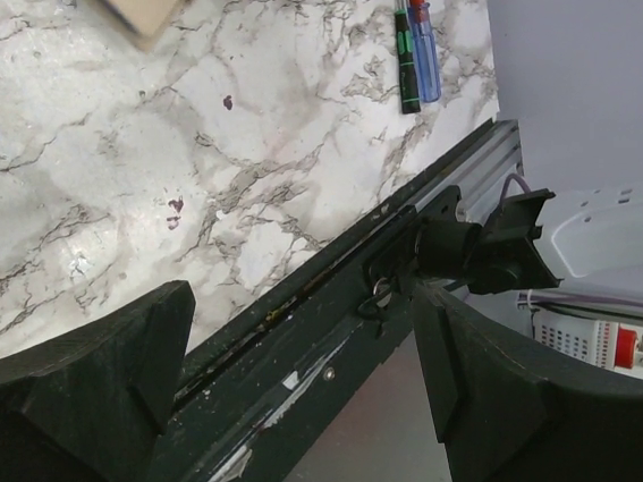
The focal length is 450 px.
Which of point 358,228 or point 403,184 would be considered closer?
point 358,228

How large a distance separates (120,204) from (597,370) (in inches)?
9.64

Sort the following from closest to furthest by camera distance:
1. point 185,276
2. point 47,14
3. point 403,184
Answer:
1. point 47,14
2. point 185,276
3. point 403,184

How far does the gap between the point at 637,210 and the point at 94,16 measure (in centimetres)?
36.1

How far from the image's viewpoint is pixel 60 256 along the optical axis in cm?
23.4

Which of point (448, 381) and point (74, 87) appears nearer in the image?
point (448, 381)

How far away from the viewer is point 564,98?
60.8 cm

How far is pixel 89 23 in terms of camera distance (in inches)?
9.15

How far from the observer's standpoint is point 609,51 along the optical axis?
1.800 feet

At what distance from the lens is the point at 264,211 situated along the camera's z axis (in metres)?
0.34

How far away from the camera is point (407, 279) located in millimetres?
473

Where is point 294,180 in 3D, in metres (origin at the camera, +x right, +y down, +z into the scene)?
(-0.022, -0.048, 0.354)

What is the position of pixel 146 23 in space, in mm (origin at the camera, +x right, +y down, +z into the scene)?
(-102, -127, 255)

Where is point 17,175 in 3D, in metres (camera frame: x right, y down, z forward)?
(-0.150, -0.032, 0.216)

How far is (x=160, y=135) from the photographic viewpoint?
0.881 feet

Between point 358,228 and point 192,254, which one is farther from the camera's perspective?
point 358,228

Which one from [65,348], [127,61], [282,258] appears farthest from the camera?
[282,258]

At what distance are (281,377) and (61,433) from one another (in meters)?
0.30

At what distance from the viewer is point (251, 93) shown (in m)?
0.31

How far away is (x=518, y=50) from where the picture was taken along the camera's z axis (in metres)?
0.61

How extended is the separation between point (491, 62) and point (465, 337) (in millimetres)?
606

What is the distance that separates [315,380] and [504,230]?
0.21 metres

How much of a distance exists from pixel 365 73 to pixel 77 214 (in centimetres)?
27.9
